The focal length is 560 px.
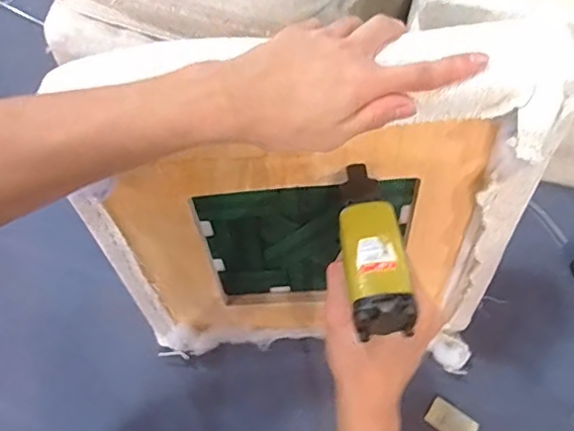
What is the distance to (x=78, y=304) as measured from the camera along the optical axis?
0.840 metres

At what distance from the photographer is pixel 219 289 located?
65.3cm

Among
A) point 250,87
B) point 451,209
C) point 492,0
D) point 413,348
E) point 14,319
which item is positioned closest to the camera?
point 250,87

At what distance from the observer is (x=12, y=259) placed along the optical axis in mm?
799

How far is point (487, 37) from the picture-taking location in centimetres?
41.5

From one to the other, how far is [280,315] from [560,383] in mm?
384

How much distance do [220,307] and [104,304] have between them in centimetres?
26.4

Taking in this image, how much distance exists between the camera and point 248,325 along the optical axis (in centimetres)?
71.4

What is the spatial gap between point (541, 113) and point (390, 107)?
4.01 inches

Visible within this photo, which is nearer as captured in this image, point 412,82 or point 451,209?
point 412,82

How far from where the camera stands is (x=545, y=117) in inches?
15.09

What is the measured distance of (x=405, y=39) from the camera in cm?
42.1

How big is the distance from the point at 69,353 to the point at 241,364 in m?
0.279

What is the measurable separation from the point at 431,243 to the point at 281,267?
6.60 inches

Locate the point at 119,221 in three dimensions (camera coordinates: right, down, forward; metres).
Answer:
(-0.157, 0.005, 0.526)

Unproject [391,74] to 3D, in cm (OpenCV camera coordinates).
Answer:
(7.2, -9.7, 38.6)

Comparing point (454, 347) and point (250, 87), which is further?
point (454, 347)

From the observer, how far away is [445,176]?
484 mm

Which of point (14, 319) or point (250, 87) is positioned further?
point (14, 319)

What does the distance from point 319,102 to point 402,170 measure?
139 millimetres

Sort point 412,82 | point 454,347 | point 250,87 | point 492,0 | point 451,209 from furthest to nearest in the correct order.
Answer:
point 454,347
point 492,0
point 451,209
point 412,82
point 250,87

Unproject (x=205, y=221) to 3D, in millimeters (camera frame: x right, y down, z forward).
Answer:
(-81, 6, 559)

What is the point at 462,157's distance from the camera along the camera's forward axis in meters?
0.463
